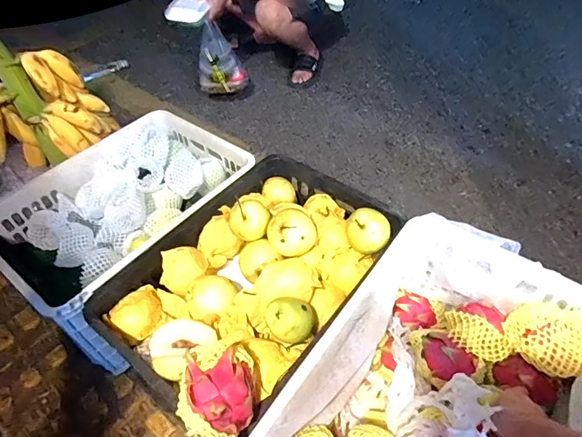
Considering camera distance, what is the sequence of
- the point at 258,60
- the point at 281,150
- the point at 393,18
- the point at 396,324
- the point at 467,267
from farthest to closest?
the point at 393,18, the point at 258,60, the point at 281,150, the point at 396,324, the point at 467,267

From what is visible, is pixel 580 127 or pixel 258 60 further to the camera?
pixel 258 60

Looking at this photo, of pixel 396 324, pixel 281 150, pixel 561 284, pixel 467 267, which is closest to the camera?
pixel 561 284

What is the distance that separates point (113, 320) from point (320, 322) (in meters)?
0.342

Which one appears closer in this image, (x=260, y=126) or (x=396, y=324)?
(x=396, y=324)

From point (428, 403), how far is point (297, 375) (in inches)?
8.93

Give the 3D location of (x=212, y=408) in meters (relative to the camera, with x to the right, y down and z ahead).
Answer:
(-0.089, 0.214, 0.444)

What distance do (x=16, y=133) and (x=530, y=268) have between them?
4.409ft

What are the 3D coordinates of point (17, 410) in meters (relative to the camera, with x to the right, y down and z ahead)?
(-0.568, 0.398, 0.820)

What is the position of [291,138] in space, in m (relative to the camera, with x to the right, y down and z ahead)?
(0.002, -0.325, 1.603)

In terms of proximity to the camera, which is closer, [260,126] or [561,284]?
[561,284]

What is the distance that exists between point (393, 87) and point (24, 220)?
5.164 ft

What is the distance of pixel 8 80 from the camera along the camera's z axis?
1059 millimetres

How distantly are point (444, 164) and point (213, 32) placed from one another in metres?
1.012

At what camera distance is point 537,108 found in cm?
168.6

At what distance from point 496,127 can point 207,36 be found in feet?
3.885

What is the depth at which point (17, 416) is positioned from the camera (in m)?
0.813

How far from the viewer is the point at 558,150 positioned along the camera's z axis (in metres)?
1.489

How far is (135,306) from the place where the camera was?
2.167 feet

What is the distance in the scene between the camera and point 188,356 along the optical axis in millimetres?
504

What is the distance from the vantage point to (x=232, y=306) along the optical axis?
0.653 m

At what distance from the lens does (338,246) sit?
0.731m

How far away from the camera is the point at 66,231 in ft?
2.720
